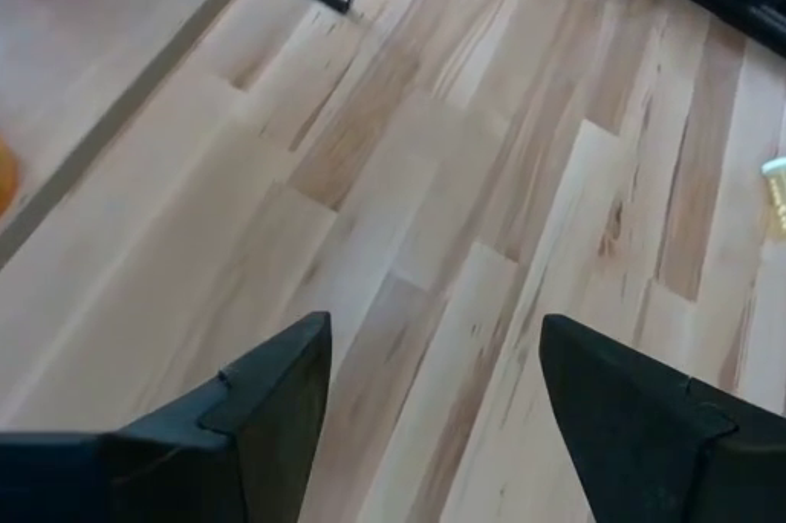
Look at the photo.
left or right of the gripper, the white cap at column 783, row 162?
right
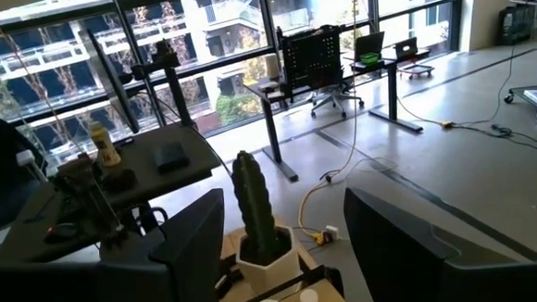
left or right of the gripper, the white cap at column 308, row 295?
right
